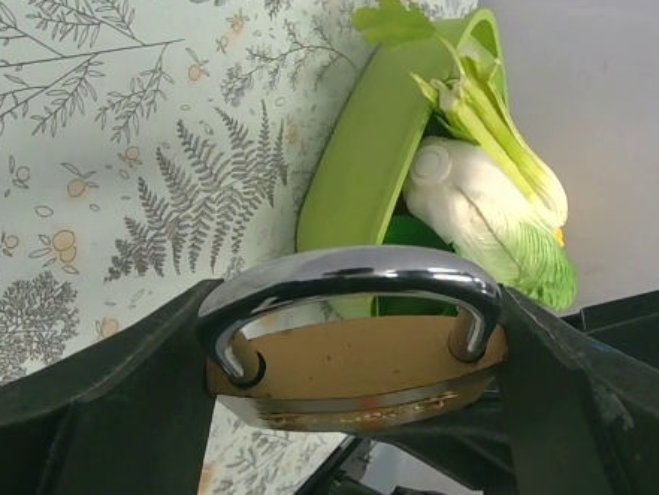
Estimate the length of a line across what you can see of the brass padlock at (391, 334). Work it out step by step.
Actual span ≈ 5.6 cm
Edges: (209, 355), (497, 323)
Span in the image = √((497 − 209)² + (355 − 323)²) = 290 px
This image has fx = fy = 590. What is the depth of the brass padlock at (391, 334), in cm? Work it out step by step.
Distance = focal length × actual span / span in the image = 590 × 5.6 / 290 = 11.4 cm
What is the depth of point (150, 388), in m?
0.092
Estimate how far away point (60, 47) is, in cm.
23.5
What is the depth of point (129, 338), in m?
0.103
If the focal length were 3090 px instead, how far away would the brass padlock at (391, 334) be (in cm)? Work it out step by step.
Distance = focal length × actual span / span in the image = 3090 × 5.6 / 290 = 59.7 cm
